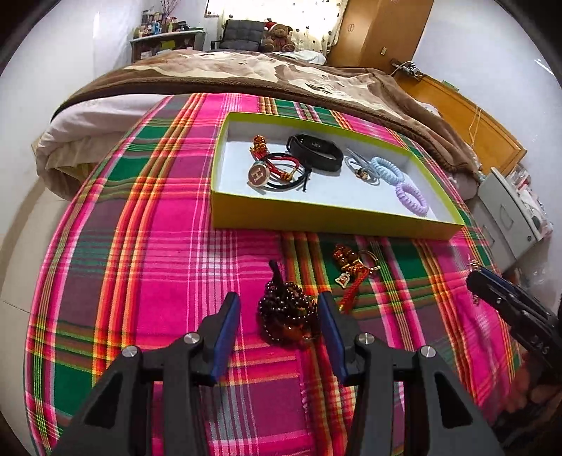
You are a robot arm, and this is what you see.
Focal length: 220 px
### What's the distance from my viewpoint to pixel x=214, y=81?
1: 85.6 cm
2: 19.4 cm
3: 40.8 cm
3

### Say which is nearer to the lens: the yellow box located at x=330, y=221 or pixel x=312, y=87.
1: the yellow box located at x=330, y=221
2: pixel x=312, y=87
1

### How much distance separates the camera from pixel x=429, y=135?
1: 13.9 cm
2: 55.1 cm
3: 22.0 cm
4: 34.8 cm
2

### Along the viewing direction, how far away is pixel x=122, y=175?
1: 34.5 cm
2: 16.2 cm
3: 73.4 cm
2

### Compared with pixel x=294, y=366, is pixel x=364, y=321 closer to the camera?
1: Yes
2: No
2

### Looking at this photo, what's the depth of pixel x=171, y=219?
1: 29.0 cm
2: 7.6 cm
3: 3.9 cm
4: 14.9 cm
4

